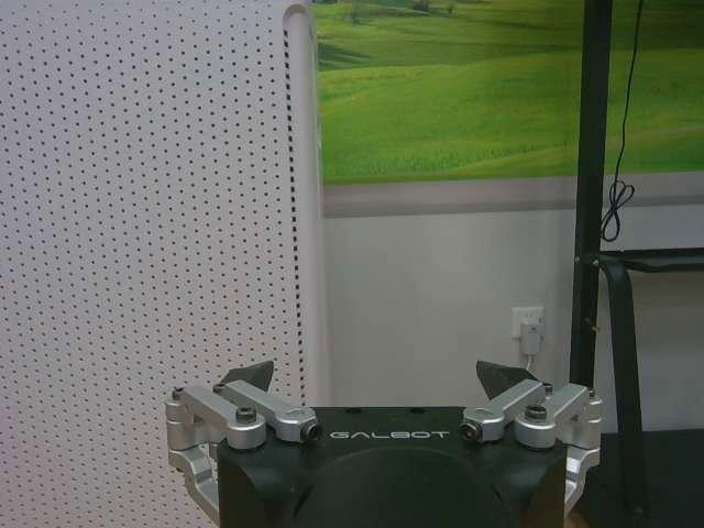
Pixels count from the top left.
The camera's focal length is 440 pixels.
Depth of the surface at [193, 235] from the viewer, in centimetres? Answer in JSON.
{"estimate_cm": 61.8}

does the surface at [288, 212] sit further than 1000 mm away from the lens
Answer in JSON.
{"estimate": false}

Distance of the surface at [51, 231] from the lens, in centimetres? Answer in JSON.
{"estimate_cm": 61.8}

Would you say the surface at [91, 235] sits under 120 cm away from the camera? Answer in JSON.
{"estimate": true}

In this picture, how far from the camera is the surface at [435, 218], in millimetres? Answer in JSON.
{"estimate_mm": 1134}

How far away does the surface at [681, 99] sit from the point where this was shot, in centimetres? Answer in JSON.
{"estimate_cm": 108.2}

